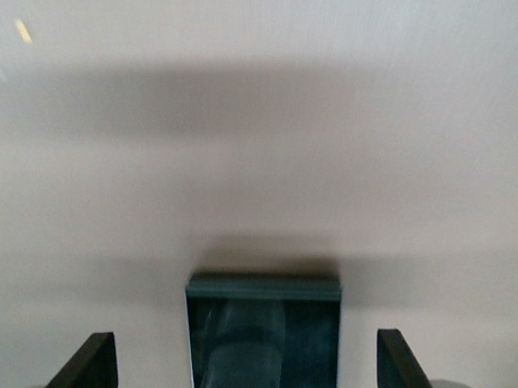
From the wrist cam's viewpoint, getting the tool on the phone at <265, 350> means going down.
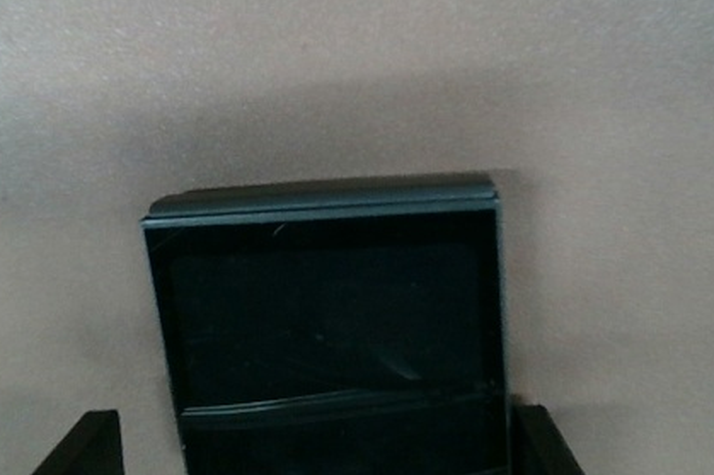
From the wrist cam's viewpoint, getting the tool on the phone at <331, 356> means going up.
